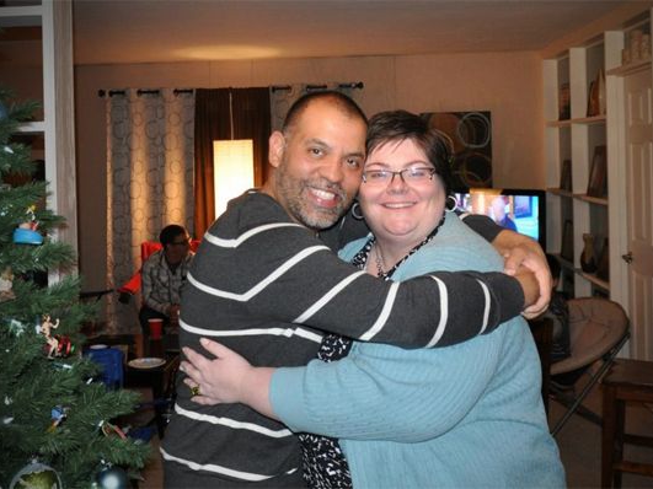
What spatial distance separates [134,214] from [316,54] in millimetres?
2500

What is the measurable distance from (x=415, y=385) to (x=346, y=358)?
0.16 metres

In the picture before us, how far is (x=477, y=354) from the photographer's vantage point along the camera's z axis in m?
1.34

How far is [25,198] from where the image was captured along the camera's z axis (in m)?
1.91

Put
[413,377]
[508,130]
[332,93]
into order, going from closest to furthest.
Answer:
[413,377]
[332,93]
[508,130]

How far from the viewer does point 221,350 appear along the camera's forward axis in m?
1.50

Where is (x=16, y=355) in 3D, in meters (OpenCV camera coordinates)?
(-0.77, 0.28, 1.83)

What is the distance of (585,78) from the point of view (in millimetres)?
6321

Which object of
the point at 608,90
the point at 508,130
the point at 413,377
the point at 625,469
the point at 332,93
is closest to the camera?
the point at 413,377

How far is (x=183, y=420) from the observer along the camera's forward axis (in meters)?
1.59

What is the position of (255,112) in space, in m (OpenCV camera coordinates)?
(-0.73, -1.35, 7.45)

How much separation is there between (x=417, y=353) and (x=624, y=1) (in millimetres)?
4391

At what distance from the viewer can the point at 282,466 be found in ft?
5.15

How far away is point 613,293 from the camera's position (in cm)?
525

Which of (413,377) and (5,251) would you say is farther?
(5,251)

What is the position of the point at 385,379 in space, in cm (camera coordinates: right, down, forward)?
(11, 24, 132)

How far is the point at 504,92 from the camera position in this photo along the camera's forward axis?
7.42 meters

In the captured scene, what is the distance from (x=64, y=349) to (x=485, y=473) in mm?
1304

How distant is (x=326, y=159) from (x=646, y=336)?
394 centimetres

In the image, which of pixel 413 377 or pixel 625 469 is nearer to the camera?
pixel 413 377

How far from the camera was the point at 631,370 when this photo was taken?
357cm

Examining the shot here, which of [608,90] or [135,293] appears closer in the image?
[608,90]

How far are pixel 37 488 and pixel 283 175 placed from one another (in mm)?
975
